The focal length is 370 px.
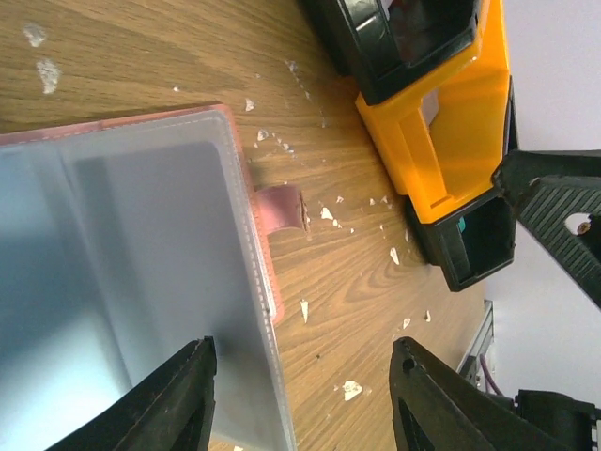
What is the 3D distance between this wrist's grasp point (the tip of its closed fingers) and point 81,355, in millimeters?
63

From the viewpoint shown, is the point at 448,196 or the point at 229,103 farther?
the point at 448,196

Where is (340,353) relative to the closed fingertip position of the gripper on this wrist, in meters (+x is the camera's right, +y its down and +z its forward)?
(0.026, 0.047, 0.146)

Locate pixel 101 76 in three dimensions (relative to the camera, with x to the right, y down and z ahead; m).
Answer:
(-0.063, -0.049, 0.117)

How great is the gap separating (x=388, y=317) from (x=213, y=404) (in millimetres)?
231

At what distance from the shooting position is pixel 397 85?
21.0cm

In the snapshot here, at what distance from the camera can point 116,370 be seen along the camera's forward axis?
0.113 metres

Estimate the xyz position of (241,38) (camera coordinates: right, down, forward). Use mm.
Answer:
(-26, -88, 168)

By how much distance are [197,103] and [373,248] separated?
17.8 cm

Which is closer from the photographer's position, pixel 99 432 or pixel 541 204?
pixel 99 432

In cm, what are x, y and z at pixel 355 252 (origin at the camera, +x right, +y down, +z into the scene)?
(3.9, 1.6, 25.9)

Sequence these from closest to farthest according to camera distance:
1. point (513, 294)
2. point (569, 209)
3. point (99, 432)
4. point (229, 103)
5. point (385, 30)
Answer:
1. point (99, 432)
2. point (569, 209)
3. point (229, 103)
4. point (385, 30)
5. point (513, 294)

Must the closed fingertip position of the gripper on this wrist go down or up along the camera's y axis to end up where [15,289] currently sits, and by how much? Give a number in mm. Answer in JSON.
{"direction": "up", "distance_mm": 19}

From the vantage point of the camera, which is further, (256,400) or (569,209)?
(569,209)

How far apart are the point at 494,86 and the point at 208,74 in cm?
29.2

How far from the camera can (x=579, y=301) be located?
641mm

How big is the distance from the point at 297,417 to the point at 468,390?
0.162 meters

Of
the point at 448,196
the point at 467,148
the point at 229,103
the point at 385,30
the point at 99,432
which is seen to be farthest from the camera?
the point at 467,148

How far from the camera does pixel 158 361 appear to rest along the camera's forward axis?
11.1 cm

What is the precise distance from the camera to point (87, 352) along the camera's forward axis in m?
0.105

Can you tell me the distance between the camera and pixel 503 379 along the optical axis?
0.747 metres

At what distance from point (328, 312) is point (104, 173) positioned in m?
0.161

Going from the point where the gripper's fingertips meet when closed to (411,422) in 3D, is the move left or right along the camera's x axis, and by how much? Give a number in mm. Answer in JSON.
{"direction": "right", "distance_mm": 25}

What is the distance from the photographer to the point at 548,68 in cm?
59.8

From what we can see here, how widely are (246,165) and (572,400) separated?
1.541 ft

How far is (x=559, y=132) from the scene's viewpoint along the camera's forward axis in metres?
0.606

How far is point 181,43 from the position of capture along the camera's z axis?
0.465 ft
